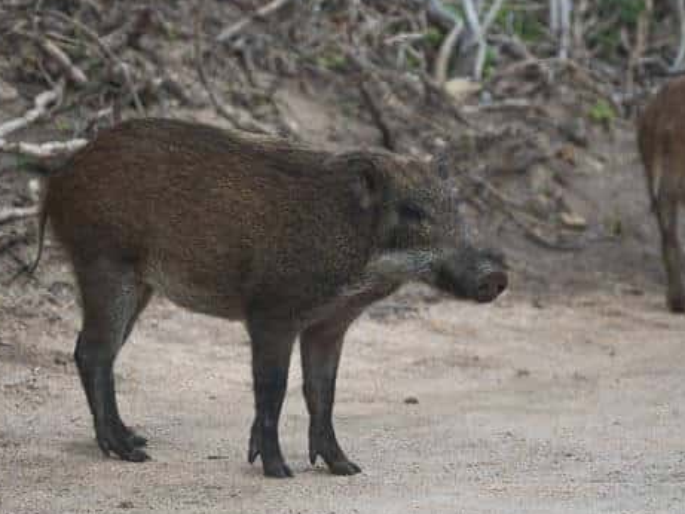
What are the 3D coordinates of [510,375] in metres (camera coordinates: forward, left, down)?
(8.16, -0.84, 0.59)

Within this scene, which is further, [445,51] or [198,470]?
[445,51]

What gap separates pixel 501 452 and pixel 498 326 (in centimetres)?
313

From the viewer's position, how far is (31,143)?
9067 mm

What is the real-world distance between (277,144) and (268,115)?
4397 mm

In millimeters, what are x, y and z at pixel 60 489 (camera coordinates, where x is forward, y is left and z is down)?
(5449, 953, 784)

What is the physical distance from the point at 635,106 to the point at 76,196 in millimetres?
7682

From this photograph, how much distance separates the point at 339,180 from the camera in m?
6.05

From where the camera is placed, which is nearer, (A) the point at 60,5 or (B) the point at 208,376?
(B) the point at 208,376

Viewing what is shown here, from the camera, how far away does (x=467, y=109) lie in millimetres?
11890

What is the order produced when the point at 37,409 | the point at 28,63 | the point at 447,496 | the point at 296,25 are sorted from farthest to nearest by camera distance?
the point at 296,25, the point at 28,63, the point at 37,409, the point at 447,496

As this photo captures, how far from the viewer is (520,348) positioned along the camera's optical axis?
8.83 meters

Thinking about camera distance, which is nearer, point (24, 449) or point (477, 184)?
point (24, 449)

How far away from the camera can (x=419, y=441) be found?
256 inches

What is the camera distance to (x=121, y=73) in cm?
967

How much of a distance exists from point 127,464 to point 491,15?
7.48 metres

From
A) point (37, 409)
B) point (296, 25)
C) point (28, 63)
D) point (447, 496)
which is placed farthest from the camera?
point (296, 25)

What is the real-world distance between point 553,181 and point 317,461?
5950mm

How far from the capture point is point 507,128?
1176cm

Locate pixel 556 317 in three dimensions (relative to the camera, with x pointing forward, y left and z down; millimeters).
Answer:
(9723, -1283, 360)

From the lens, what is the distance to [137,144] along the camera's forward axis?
620 centimetres

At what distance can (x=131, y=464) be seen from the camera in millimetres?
5925

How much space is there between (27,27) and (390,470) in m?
5.05
